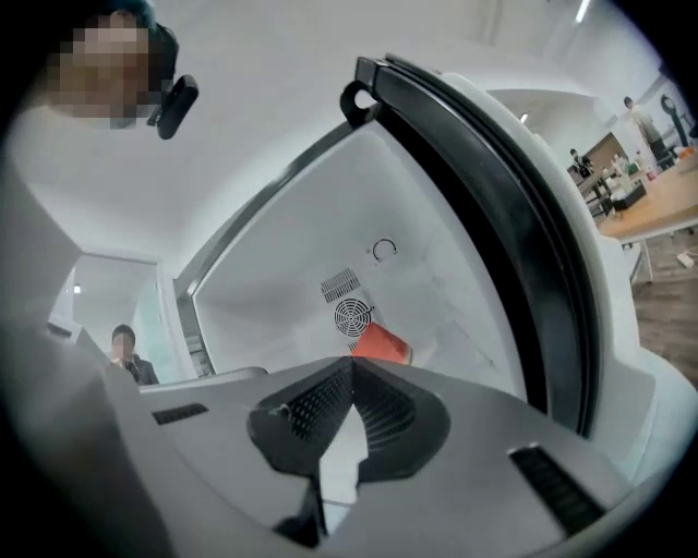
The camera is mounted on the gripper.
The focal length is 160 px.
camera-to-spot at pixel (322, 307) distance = 14.0 inches
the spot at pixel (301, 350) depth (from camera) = 14.6 inches
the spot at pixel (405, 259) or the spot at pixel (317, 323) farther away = the spot at pixel (317, 323)
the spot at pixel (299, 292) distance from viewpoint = 14.8 inches
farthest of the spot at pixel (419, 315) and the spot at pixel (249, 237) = the spot at pixel (419, 315)
